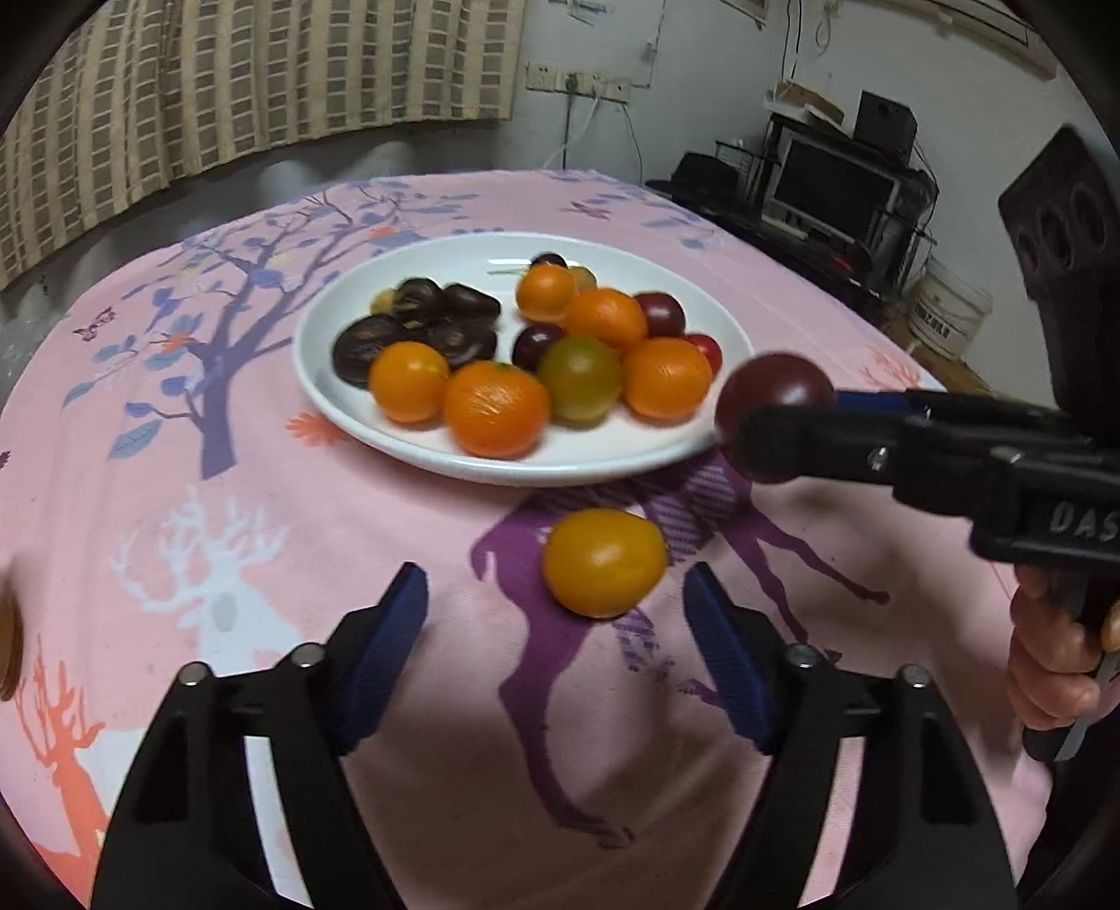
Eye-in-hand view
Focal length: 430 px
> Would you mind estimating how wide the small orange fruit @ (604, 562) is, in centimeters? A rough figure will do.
4 centimeters
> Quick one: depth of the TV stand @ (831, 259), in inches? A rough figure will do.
33 inches
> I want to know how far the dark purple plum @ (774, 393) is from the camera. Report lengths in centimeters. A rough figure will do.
11 centimeters
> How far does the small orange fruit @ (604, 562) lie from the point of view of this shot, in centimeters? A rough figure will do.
13 centimeters
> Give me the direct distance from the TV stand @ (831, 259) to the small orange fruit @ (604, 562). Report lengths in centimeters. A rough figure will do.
112 centimeters
